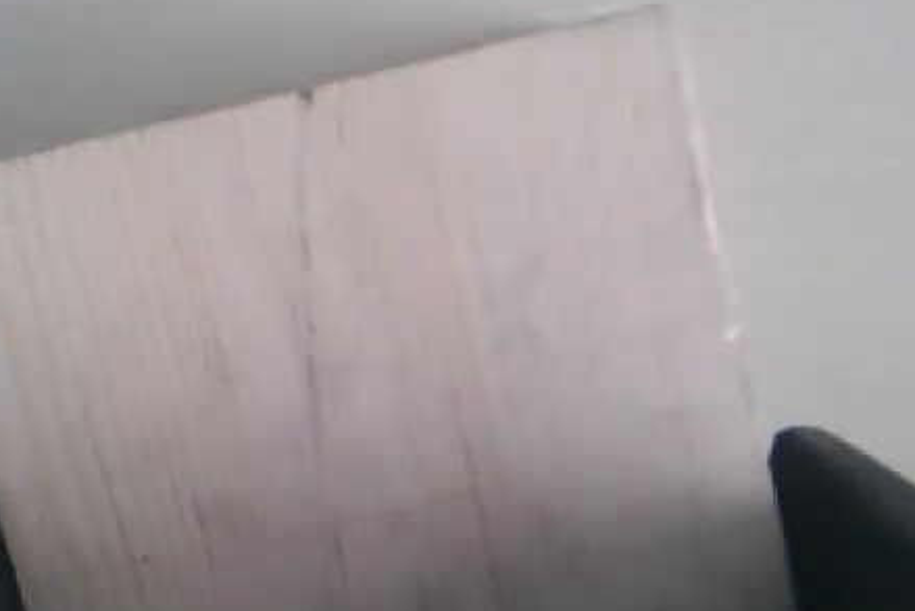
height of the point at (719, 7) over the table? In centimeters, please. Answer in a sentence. It's 0.0 centimeters up.
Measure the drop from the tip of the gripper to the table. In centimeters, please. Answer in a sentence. The drop is 7.1 centimeters.
